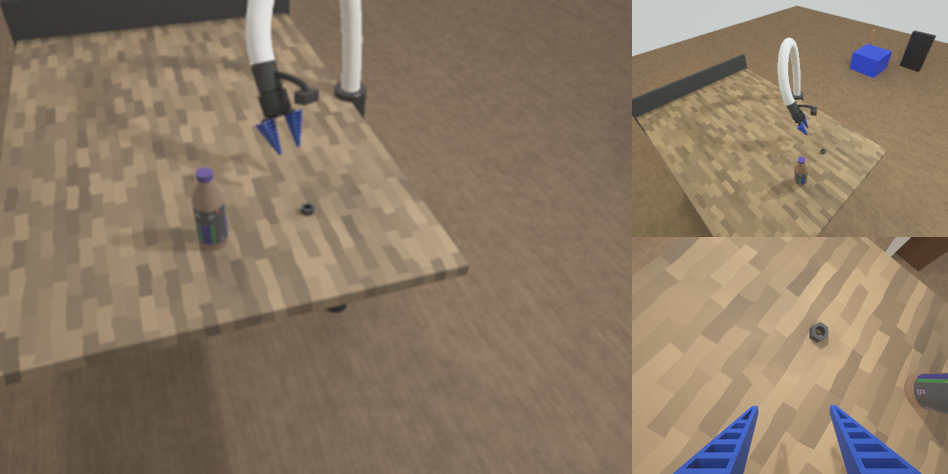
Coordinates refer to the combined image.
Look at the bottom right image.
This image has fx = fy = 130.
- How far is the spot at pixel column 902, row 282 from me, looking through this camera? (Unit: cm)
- About 26.5 cm from the camera.
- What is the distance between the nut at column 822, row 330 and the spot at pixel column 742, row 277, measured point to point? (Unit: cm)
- Close to 14.8 cm.
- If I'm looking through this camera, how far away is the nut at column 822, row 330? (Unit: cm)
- Depth: 21.0 cm.
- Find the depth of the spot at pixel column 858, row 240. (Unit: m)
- Somewhere near 0.261 m.
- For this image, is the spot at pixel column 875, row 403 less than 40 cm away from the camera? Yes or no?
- yes
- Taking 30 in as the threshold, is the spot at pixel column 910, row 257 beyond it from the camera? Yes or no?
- yes
